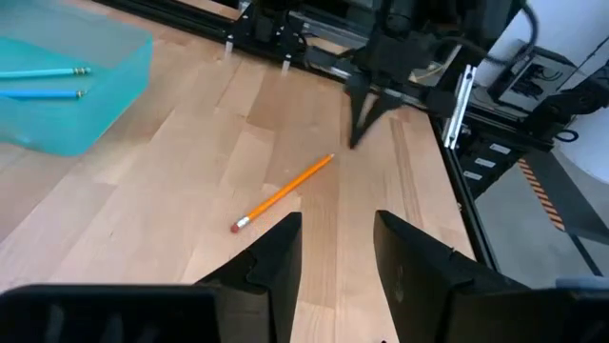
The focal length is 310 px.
Could you work out the full three-part move from my fingertips to the light blue pencil at (x=43, y=72)?
left: 33.0 cm, up: 4.5 cm and forward: 29.0 cm
how far the orange pencil at (x=322, y=162) from gripper fingers
approximately 31.0 cm
